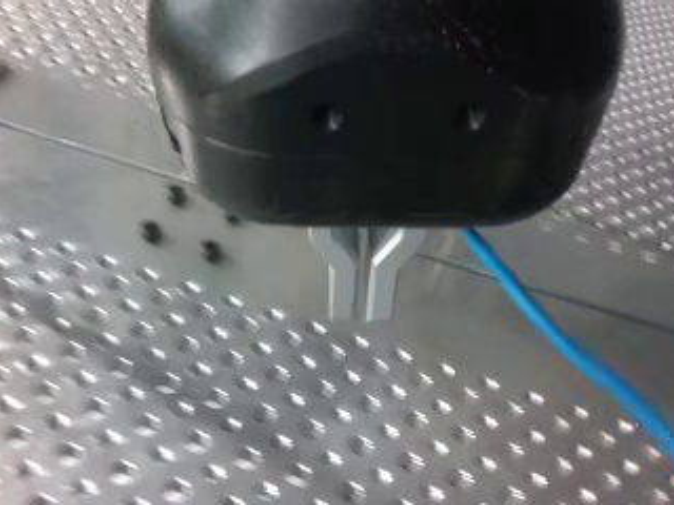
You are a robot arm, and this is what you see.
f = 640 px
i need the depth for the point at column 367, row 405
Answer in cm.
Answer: about 27.1 centimetres
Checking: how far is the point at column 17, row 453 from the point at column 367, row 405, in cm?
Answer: about 13.5 centimetres
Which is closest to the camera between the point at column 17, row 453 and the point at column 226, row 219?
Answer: the point at column 17, row 453
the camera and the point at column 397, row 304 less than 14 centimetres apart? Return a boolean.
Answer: false
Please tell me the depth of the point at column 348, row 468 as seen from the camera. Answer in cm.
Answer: about 24.3 centimetres
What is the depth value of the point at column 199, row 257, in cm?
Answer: about 30.6 centimetres
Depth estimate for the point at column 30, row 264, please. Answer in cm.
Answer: about 28.3 centimetres
